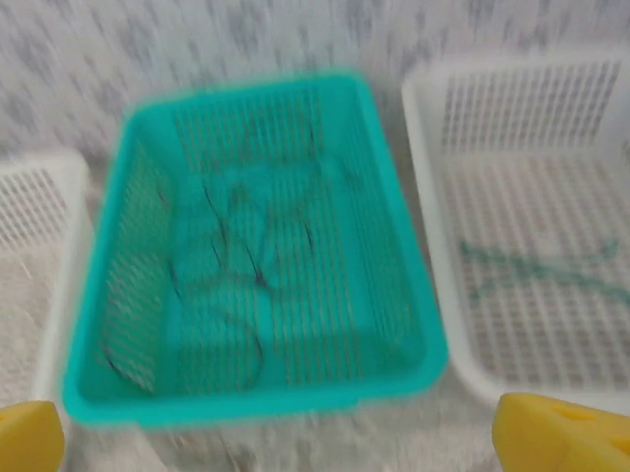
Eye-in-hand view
To center the gripper on the teal basket seen at (250, 401), go left or right? Reply in plain English. -> To center on the teal basket seen at (250, 401), the arm must translate left.
how far till the fingertips are even with the teal basket seen at (250, 401)
Reply in plain English. -> Looking down the gripper's axis, the fingertips are behind the teal basket seen at (250, 401) by 13.9 centimetres.
